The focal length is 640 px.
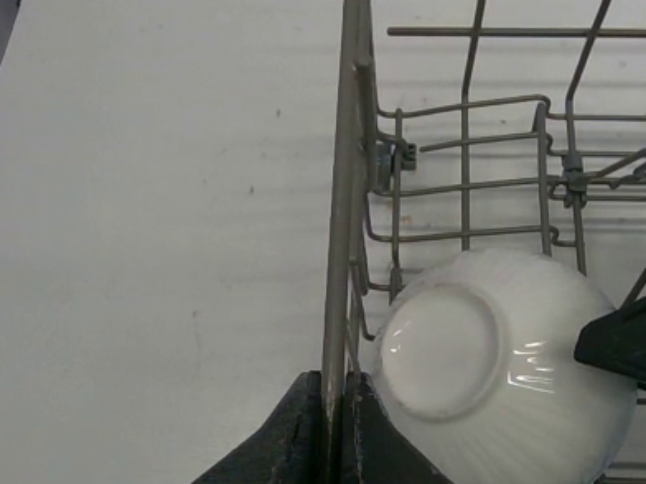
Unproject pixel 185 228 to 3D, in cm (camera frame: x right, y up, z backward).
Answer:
(-8.3, 0.8, -39.9)

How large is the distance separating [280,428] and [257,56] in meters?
0.381

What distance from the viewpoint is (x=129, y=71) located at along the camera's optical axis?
0.459 meters

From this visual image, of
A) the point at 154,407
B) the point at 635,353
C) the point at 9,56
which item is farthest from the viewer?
the point at 9,56

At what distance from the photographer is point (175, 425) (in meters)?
0.346

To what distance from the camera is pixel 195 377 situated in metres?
0.357

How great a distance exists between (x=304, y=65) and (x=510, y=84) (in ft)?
0.452

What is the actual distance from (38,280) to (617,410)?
33.1 cm

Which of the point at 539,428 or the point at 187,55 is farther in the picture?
the point at 187,55

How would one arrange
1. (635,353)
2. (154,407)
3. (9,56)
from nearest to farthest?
1. (635,353)
2. (154,407)
3. (9,56)

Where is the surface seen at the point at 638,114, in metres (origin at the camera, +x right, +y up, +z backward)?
(0.197, 0.080, -0.389)

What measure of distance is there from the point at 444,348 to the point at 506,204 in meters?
0.192

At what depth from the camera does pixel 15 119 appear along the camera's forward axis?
454 mm

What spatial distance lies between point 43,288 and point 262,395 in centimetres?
15.1

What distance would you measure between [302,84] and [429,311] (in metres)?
0.262

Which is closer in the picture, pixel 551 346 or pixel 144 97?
pixel 551 346

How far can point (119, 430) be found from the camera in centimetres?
34.9

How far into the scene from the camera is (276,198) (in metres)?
0.400

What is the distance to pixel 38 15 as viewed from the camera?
19.44 inches

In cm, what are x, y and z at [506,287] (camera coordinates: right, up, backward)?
(6.3, -1.6, -21.7)

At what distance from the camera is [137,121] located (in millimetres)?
439

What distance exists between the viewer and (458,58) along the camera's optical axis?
1.380ft

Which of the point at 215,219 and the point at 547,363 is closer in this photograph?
the point at 547,363
